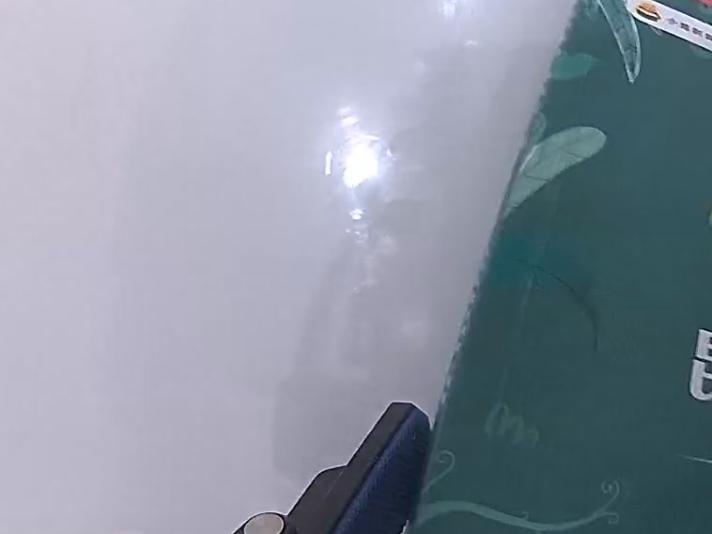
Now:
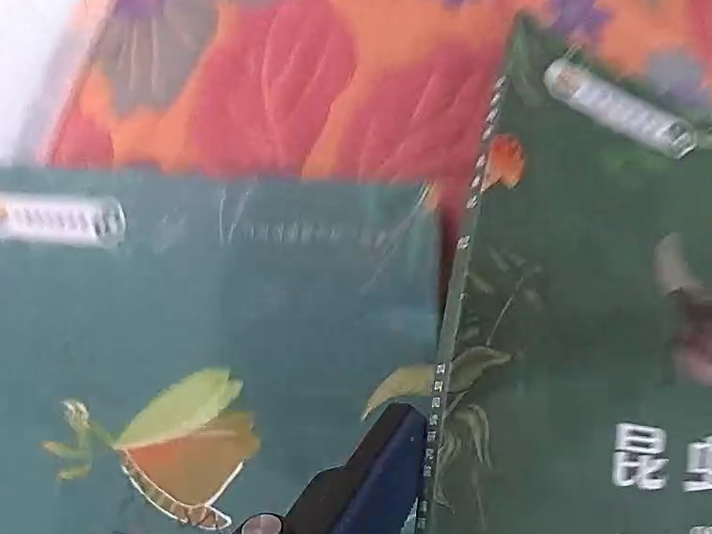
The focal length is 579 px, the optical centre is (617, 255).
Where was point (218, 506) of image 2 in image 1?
out of view
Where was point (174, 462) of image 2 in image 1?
out of view
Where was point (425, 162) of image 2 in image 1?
out of view
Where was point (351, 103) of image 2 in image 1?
out of view
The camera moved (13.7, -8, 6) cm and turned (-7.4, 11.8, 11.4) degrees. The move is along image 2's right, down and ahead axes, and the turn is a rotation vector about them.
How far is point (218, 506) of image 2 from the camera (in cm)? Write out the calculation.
Match in image 1: out of view, so can't triangulate
Depth ≈ 10.4 cm
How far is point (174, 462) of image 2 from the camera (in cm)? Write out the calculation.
Match in image 1: out of view, so can't triangulate
Depth ≈ 10.2 cm
